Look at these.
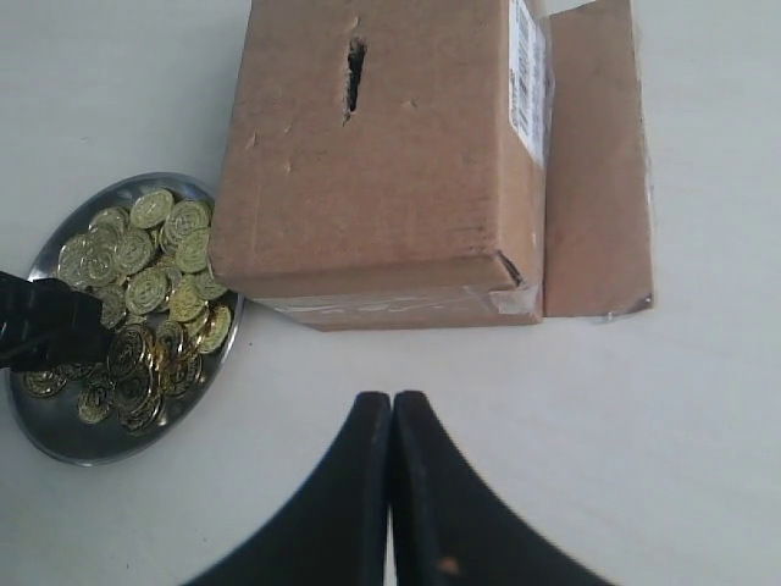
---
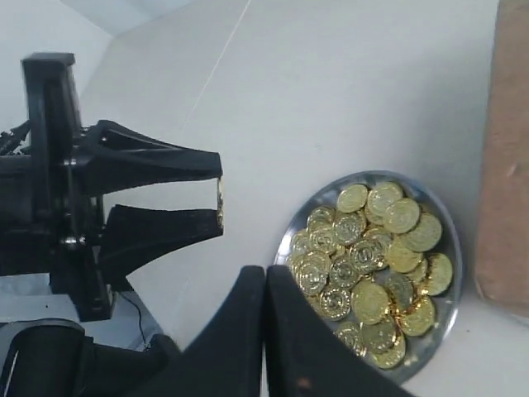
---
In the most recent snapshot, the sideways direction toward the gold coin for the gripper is right.
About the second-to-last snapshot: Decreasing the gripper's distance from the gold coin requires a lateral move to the left.
